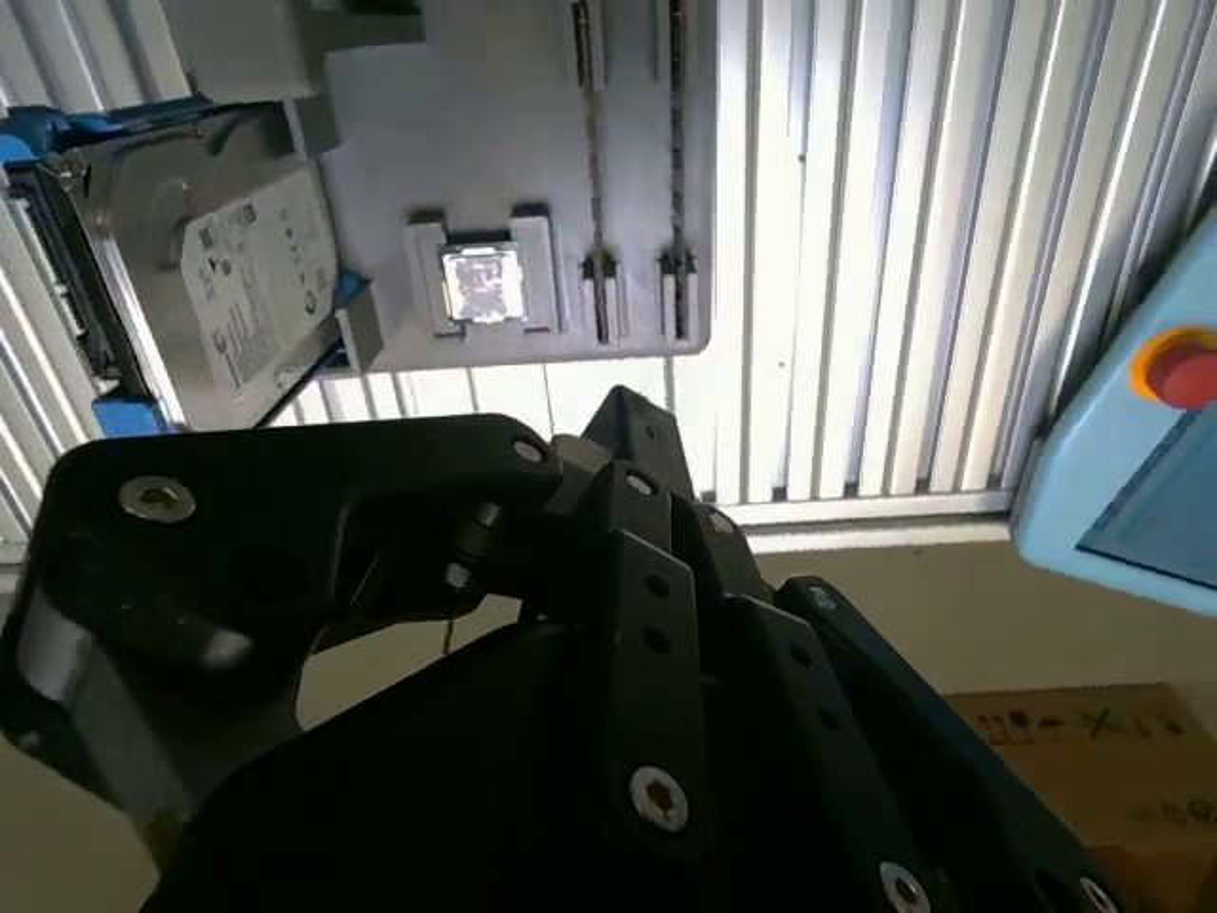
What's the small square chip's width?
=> 38 mm
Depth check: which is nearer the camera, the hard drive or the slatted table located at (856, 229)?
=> The hard drive
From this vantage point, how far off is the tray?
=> 314 mm
